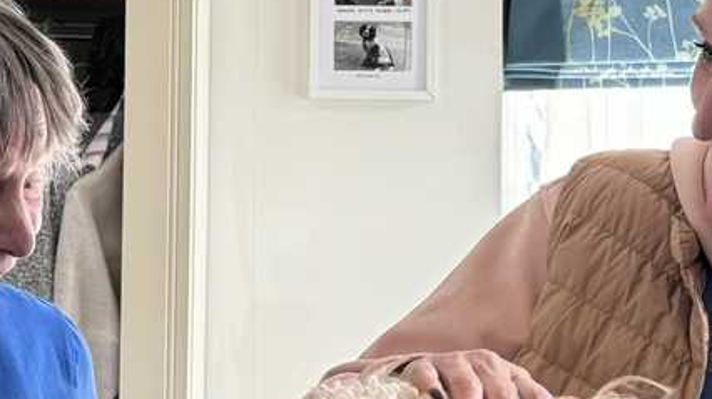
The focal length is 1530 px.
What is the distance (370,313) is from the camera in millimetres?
3203

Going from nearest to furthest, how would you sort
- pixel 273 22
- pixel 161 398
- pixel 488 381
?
pixel 488 381 → pixel 161 398 → pixel 273 22

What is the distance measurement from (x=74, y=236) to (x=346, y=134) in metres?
0.79

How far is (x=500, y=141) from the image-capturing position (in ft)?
10.6

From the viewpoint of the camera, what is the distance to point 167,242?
261 cm

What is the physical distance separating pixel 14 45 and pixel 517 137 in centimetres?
212

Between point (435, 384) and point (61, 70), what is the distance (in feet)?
1.42

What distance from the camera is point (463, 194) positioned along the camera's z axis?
3216 millimetres

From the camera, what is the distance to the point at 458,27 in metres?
3.24

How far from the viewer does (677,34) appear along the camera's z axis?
330 cm

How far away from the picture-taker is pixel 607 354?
1.36 meters

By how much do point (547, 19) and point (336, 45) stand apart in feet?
1.49

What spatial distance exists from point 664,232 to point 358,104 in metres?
1.83

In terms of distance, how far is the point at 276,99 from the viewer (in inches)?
126

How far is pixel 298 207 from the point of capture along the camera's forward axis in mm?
3201

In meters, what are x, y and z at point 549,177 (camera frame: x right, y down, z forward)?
(0.41, -0.05, 3.28)

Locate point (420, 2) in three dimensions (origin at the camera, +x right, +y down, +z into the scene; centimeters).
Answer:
(13, -41, 323)

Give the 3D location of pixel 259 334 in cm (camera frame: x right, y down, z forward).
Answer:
(-20, 28, 317)

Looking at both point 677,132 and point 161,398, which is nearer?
point 161,398

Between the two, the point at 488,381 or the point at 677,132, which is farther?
the point at 677,132

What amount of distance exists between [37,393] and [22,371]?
3 centimetres

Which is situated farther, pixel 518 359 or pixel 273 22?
pixel 273 22

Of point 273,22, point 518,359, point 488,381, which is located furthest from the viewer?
point 273,22
